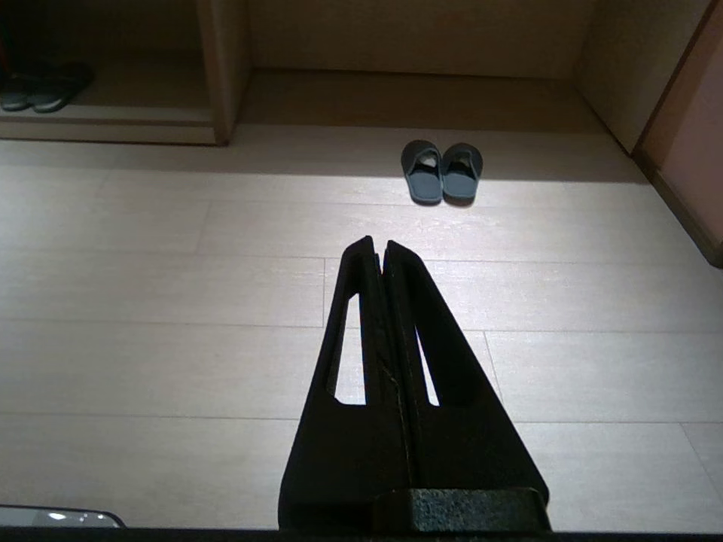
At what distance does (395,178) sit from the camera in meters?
1.300

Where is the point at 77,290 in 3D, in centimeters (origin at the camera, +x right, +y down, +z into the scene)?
(-57.6, 4.0, 95.6)

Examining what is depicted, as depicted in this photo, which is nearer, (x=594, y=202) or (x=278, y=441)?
(x=278, y=441)

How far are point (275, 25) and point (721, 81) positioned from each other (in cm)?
128.6

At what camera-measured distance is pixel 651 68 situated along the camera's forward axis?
1.346 m

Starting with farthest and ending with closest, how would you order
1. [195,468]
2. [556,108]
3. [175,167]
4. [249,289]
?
[556,108], [175,167], [249,289], [195,468]

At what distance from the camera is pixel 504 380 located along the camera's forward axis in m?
0.876

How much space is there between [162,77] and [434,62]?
92.6cm

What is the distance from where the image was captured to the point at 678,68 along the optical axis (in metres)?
1.254

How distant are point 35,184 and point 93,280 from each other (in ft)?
1.359

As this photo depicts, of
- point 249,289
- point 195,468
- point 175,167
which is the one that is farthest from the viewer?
point 175,167

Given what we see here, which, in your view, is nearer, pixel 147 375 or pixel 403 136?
pixel 147 375

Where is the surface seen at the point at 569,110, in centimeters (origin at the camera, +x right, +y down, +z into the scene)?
(68.7, -53.3, 162.6)

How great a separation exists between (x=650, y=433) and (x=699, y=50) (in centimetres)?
94.6

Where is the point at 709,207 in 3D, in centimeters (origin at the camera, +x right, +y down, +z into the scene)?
(81.3, -14.9, 115.8)

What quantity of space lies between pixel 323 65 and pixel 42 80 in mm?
888

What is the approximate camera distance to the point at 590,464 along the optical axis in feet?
2.564

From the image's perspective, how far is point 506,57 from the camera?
1.734 metres

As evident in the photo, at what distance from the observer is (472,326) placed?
37.98 inches

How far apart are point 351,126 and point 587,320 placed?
0.871 metres

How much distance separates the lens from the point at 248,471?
28.57 inches

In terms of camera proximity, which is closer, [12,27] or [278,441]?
[278,441]

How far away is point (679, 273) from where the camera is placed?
3.647 ft
